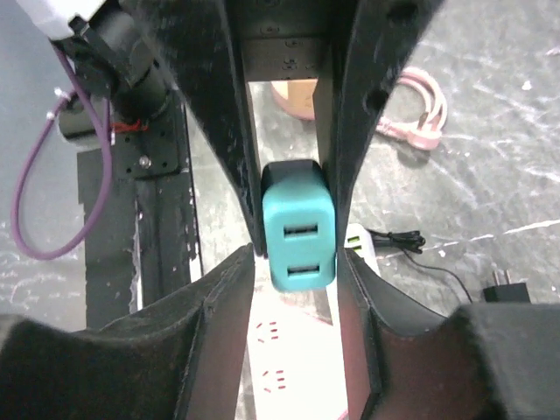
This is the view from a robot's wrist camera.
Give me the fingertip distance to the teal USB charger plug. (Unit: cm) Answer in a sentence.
Distance is 2.5 centimetres.
